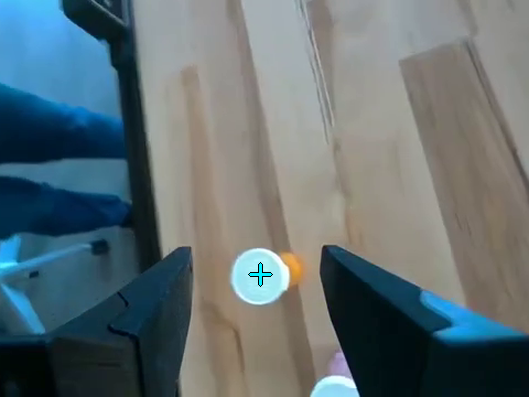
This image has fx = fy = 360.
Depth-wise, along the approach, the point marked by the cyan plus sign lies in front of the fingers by 5.1cm.
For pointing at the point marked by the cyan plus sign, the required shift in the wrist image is down.
